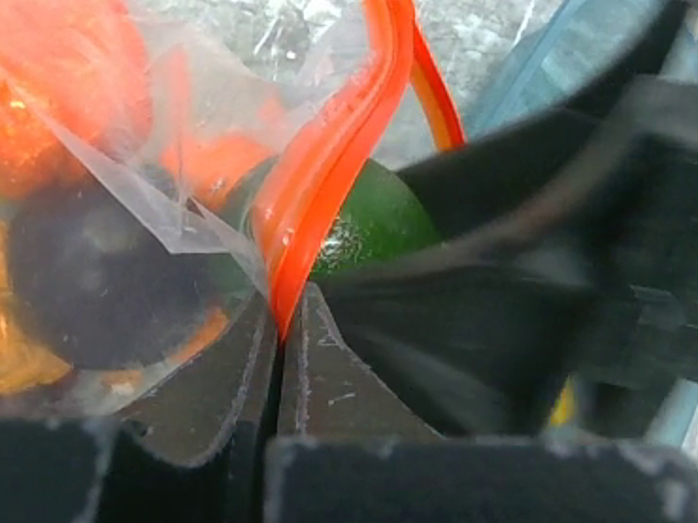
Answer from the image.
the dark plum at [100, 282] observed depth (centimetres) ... 22
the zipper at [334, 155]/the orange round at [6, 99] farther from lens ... orange round
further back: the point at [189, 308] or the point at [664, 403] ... point at [189, 308]
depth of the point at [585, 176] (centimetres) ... 13
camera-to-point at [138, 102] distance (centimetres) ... 23
